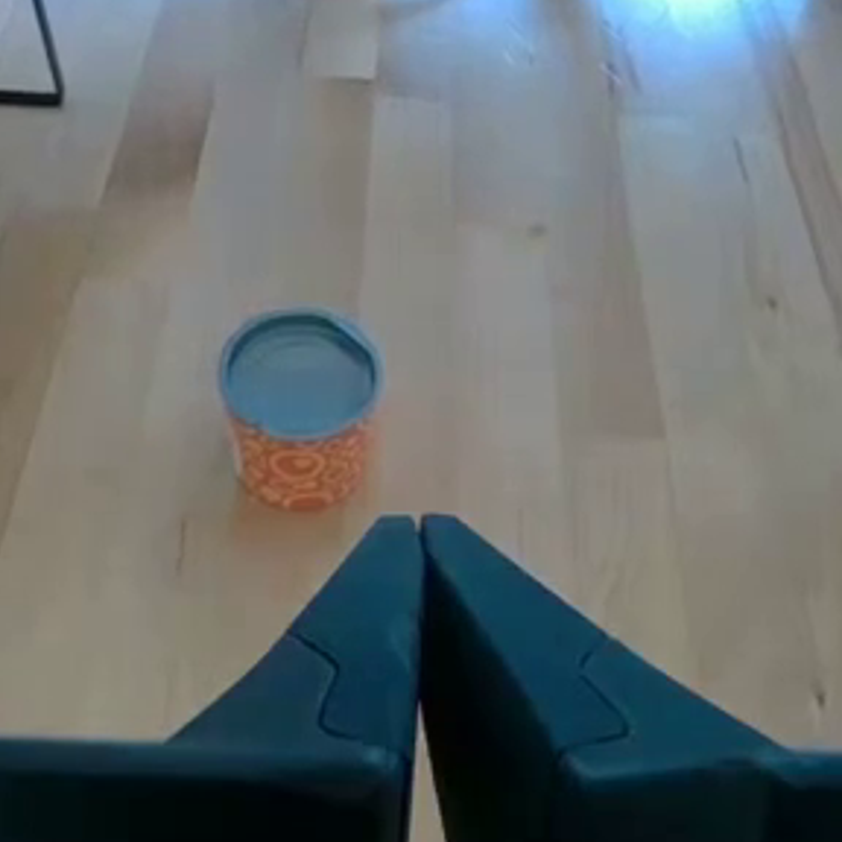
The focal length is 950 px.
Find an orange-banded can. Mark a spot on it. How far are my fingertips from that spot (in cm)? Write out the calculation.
Where the fingertips would meet: at (411, 556), depth: about 11.0 cm
Orange-banded can: at (299, 363), depth: about 38.7 cm
Forward = object depth - fingertip depth = 38.7 - 11.0 = 27.7 cm
Right of the fingertips: about -2.0 cm
Down from the fingertips: about -3.0 cm
Distance = sqrt(forward^2 + right^2 + down^2) = sqrt(27.7^2 + (-2.0)^2 + (-3.0)^2) = 27.9 cm
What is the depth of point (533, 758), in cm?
6.4
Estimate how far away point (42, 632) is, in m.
0.373
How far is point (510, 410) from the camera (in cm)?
43.8
